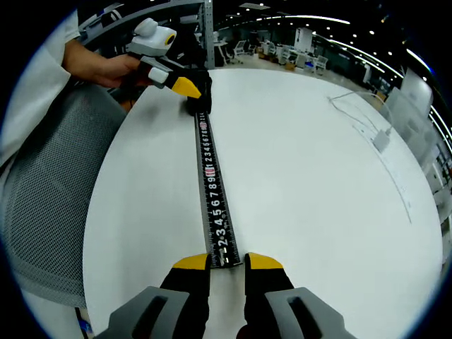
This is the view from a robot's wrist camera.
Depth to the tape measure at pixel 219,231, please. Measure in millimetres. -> Maybe 133 mm.
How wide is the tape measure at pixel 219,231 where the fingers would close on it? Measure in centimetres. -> Probably around 2.6 cm.
